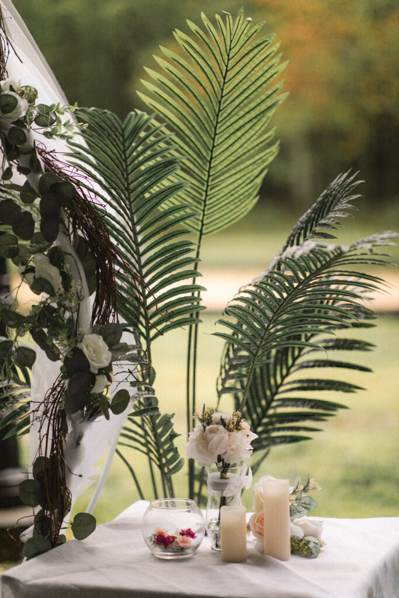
Query: How far does the camera sit from the clear glass vase at (221, 497) in m? Digits only.
Result: 1.72
Query: How far does the camera sit from the tall palm leaf at (218, 128) in m? Digits only.
Result: 2.13
Query: How far does the camera sit from the white pillar candle at (276, 519) in m? Digits only.
Result: 1.63
Query: How far does the camera sit from the point at (42, 468) in m? Digits only.
Result: 1.68
Query: How far does the camera sit from the point at (45, 157) in m? Digits only.
Result: 1.68
Query: How far does the camera sit from the point at (229, 101) in m? Digits only.
Result: 2.11
